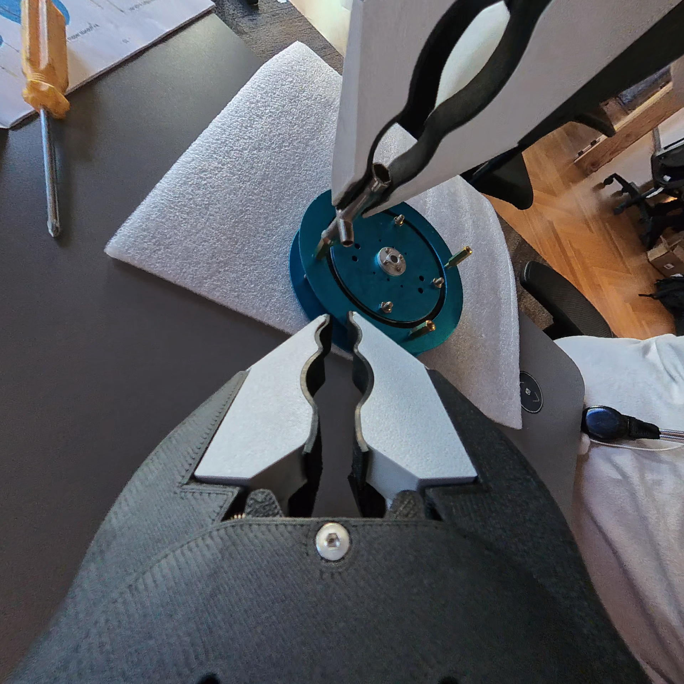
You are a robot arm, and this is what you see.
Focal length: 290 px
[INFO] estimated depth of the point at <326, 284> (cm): 16
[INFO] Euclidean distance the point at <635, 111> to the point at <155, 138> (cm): 372
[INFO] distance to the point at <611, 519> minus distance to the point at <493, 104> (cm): 14
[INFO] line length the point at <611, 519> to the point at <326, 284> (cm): 29
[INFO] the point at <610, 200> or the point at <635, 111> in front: point at <635, 111>
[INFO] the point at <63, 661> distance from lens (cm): 4
